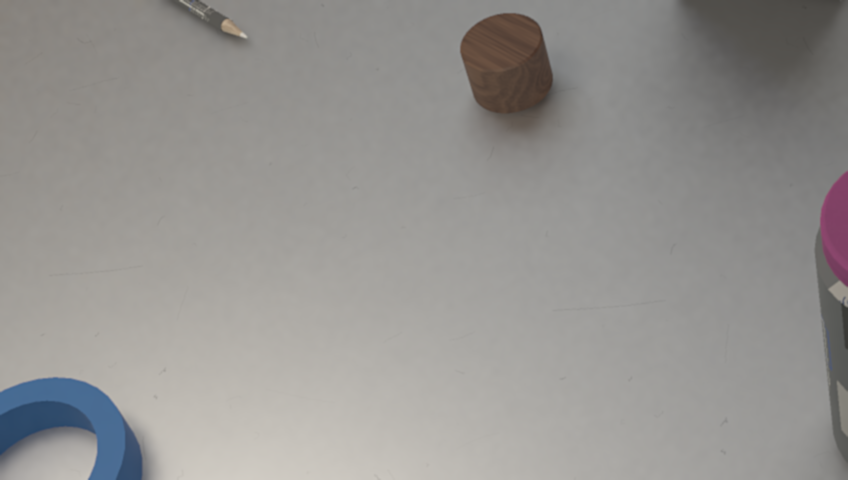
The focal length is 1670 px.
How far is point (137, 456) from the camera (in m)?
0.836
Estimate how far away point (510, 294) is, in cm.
85.5
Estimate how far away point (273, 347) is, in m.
0.870
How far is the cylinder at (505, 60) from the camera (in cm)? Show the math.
True size ≈ 5.6 cm
Endpoints: (493, 15), (520, 110)
Apparent size = √((520 − 493)² + (110 − 15)²) = 99 px
Distance = focal length × true size / apparent size = 1670 × 5.6 / 99 = 94.5 cm
